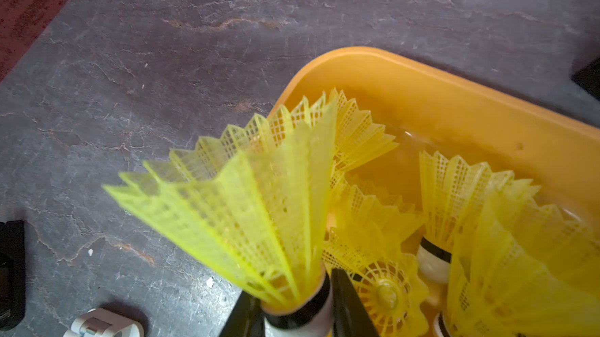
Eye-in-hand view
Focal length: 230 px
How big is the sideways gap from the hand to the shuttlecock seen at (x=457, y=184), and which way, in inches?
3.7 inches right
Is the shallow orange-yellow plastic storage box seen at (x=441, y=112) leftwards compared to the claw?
No
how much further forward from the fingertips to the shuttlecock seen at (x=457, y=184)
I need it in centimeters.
Approx. 5.3 centimeters
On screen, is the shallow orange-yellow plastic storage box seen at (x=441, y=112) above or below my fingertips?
Above
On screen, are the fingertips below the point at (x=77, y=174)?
Yes
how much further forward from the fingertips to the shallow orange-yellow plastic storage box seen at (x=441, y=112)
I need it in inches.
Approx. 3.7 inches
